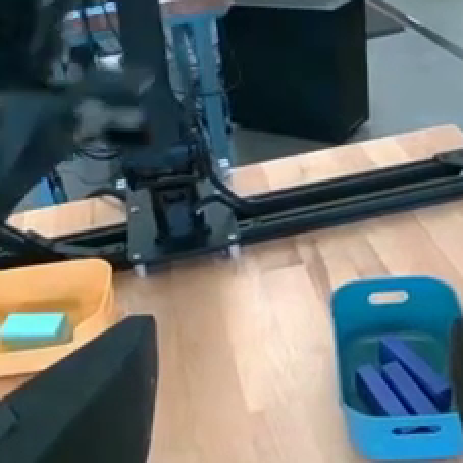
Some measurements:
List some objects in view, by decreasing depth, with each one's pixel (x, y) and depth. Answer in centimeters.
- purple block: [376, 394], 51.4 cm
- purple block: [435, 386], 50.8 cm
- purple block: [415, 398], 50.4 cm

